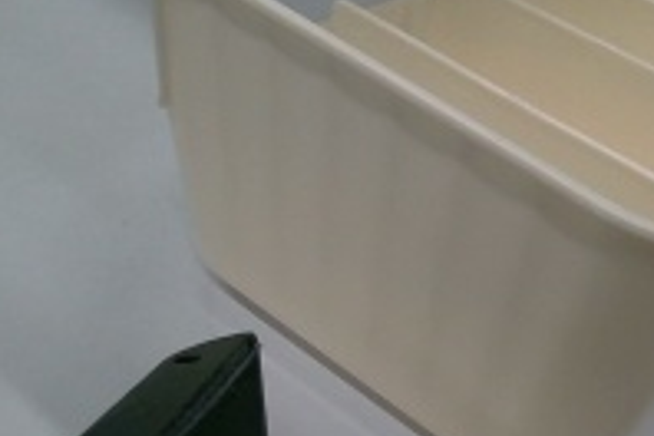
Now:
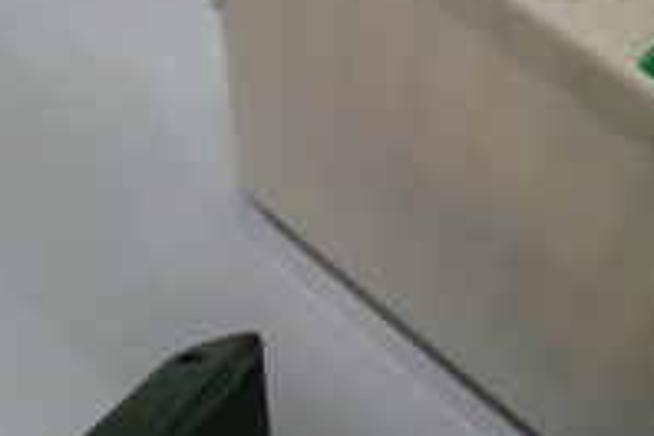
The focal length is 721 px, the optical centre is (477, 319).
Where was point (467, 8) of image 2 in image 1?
[369, 98]
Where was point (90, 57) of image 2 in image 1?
[56, 154]
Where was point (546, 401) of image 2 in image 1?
out of view
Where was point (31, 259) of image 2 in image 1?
[4, 345]
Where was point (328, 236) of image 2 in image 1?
[280, 302]
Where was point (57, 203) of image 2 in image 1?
[27, 291]
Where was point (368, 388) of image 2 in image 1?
out of view
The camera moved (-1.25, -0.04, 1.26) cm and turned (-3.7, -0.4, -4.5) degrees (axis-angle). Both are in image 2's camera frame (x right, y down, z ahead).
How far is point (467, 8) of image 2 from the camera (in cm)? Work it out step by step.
Same point in image 1: (369, 98)
Lens distortion: small
With the camera's turn undone = (369, 98) rotated by (3.7, 0.4, 4.5) degrees = (392, 38)
Shift in x = 392 − 467 = -75 px
Pixels from centre = 392 − 477 = -85 px
Depth = (focal length × move right − pixels from centre × move ahead) ÷ shift = (721 × (-1.25) − (-85) × 1.26) ÷ (-75) = (-901.25 − (-107.1)) ÷ (-75) = -794.15 ÷ (-75) = 10.6 cm
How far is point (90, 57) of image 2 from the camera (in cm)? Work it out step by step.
Same point in image 1: (56, 154)
Lens distortion: small
With the camera's turn undone = (56, 154) rotated by (3.7, 0.4, 4.5) degrees = (71, 72)
Shift in x = 71 − 90 = -19 px
Pixels from centre = 71 − 477 = -406 px
Depth = (focal length × move right − pixels from centre × move ahead) ÷ shift = (721 × (-1.25) − (-406) × 1.26) ÷ (-19) = (-901.25 − (-511.56)) ÷ (-19) = -389.69 ÷ (-19) = 20.5 cm
